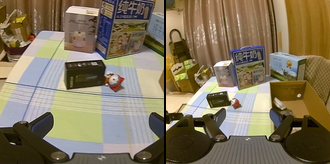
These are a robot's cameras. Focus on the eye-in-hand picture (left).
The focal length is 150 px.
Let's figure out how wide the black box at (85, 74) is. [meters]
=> Approximately 0.088 meters
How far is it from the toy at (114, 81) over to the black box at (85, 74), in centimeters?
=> Approximately 9.8 centimeters
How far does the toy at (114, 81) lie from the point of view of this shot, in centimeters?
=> Approximately 47.8 centimeters
